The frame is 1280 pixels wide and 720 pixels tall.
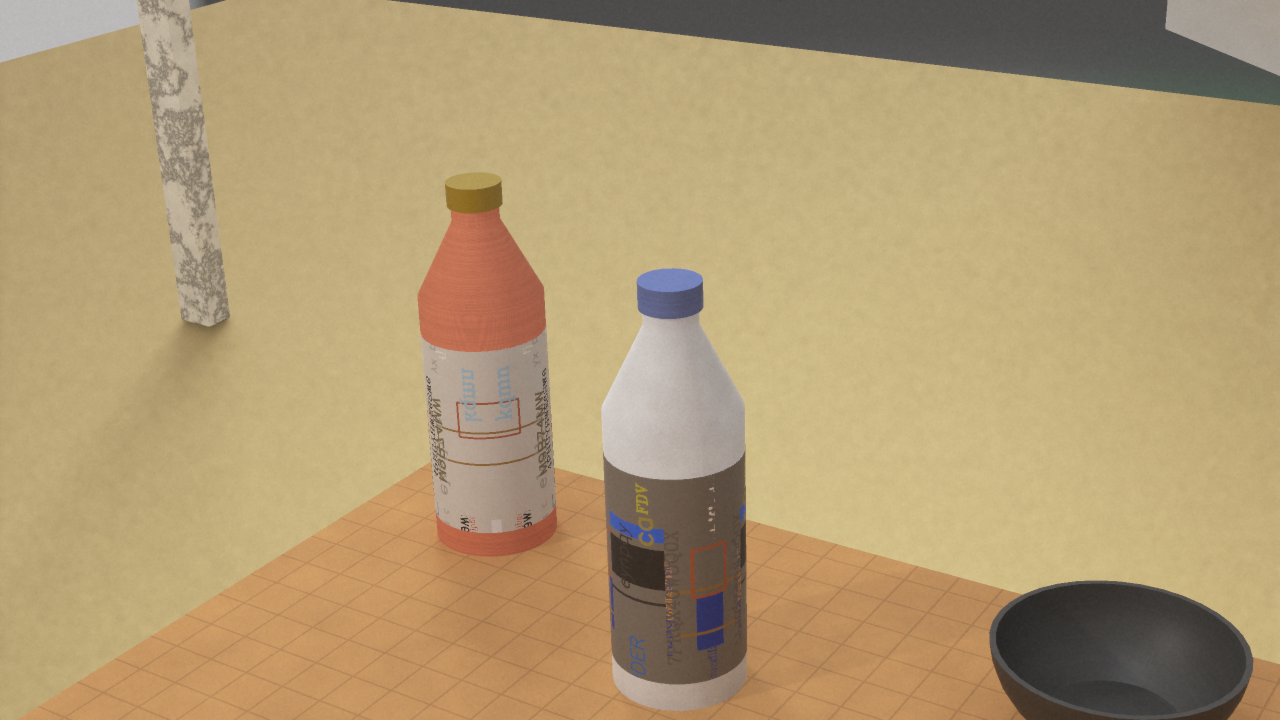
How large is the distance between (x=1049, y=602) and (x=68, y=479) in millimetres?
2485

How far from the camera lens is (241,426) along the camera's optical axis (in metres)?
3.242

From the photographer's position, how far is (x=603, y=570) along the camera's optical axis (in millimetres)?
994

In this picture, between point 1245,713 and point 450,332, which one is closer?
point 1245,713

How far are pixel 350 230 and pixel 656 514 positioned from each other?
11.381ft

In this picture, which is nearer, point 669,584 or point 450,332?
point 669,584

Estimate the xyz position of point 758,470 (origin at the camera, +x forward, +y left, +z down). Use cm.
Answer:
(302.1, -19.8, 18.4)

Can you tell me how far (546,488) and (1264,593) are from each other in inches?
74.02

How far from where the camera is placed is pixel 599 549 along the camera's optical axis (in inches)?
39.98

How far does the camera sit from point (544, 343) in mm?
989

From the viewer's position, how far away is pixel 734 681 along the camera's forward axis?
2.877ft

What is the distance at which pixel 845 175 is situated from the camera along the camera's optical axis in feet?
14.683

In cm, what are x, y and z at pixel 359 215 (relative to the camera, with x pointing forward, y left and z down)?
(430.7, 66.8, -34.4)

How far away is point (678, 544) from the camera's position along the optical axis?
0.832 meters

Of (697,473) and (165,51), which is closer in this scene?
(697,473)

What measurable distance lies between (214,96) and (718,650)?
15.654 ft

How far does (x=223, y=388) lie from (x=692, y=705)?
2659 millimetres

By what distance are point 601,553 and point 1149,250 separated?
10.309 feet

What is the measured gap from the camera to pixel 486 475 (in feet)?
3.252

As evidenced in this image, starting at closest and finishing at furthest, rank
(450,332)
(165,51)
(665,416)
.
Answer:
(665,416), (450,332), (165,51)

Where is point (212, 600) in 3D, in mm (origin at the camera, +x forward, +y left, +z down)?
(977, 231, 130)

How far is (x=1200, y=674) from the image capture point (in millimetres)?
851

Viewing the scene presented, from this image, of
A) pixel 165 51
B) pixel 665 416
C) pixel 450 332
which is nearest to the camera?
pixel 665 416
